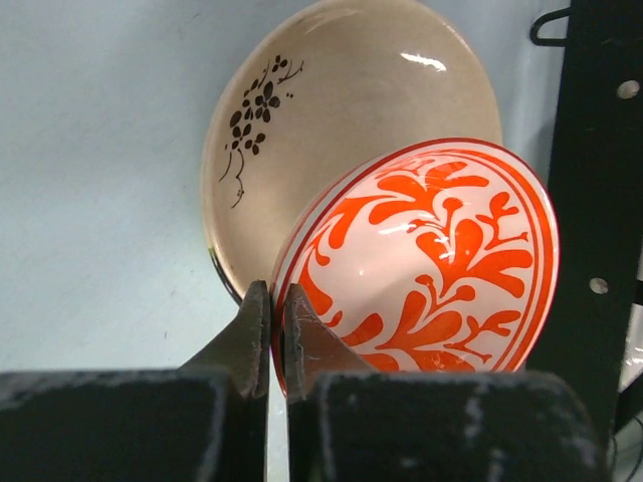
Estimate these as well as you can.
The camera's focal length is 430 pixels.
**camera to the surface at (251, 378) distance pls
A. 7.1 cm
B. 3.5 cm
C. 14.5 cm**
A.

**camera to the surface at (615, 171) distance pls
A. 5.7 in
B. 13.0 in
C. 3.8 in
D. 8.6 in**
D.

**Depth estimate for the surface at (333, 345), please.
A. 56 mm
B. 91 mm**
B.

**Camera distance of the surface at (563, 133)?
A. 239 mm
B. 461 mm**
A.

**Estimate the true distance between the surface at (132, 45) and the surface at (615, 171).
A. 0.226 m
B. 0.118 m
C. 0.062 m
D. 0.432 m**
A.

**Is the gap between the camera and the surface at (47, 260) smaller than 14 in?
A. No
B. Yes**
B.

